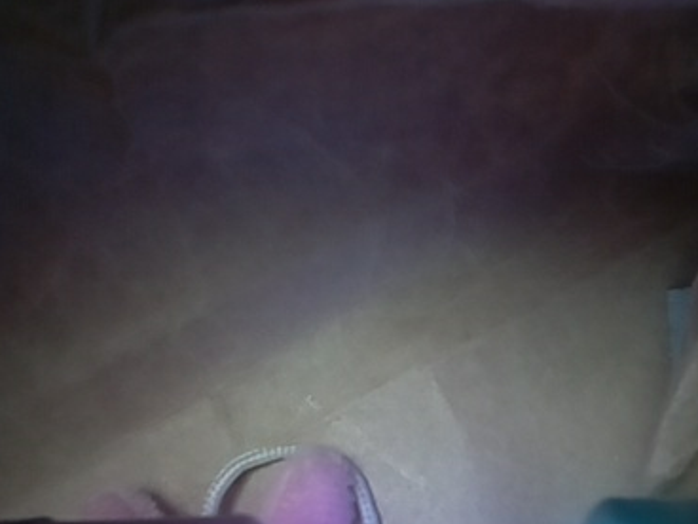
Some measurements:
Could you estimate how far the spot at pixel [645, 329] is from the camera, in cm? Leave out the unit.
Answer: 9.0
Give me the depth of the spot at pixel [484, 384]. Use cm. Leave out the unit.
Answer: 9.0
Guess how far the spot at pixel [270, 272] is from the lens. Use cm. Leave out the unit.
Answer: 9.3
